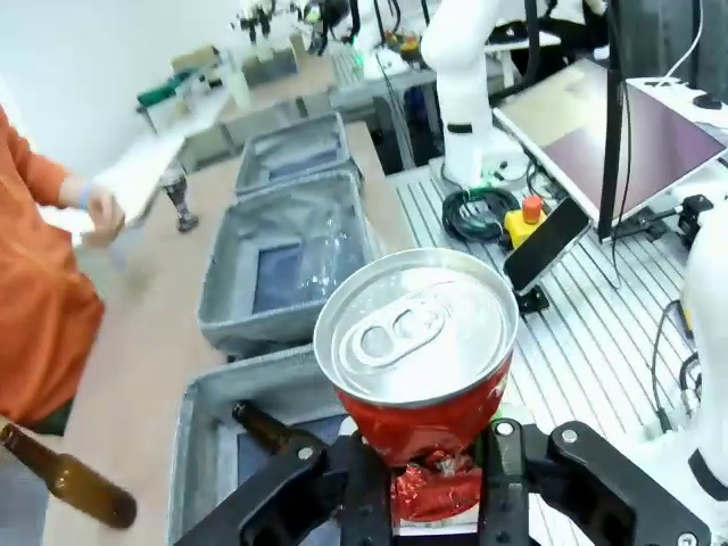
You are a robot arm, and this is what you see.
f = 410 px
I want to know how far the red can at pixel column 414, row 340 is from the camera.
0.094 meters

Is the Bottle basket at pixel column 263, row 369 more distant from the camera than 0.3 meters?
Yep

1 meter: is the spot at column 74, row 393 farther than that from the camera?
Nope

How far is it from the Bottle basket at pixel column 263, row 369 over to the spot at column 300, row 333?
0.081 meters

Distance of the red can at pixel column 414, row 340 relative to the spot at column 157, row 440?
0.505 meters

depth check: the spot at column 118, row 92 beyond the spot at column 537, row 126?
Yep

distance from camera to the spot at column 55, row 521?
0.384 meters

